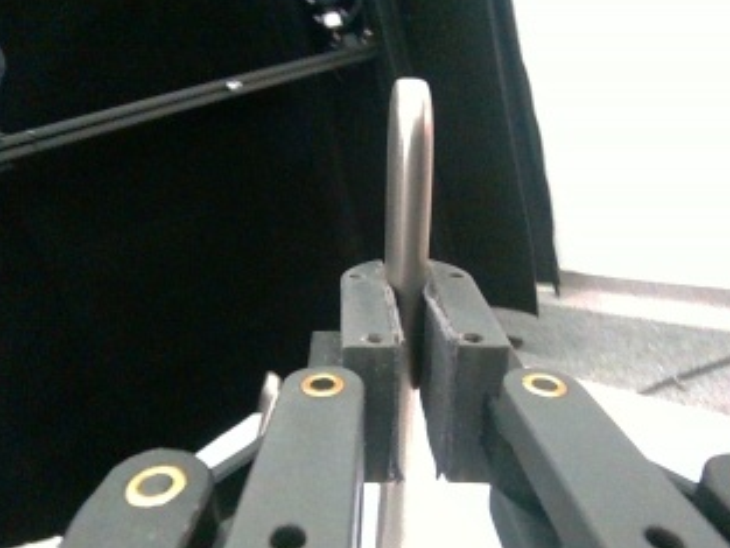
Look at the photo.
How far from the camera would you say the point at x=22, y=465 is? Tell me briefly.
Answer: The point at x=22, y=465 is at a depth of 1.08 m.
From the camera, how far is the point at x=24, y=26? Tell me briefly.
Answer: Measured from the camera, the point at x=24, y=26 is 1.00 m away.
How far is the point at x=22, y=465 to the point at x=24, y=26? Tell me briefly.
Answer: The point at x=22, y=465 and the point at x=24, y=26 are 0.91 m apart.
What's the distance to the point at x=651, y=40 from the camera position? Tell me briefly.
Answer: Seen from the camera, the point at x=651, y=40 lies at a depth of 1.48 m.
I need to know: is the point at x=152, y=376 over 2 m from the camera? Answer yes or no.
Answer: no
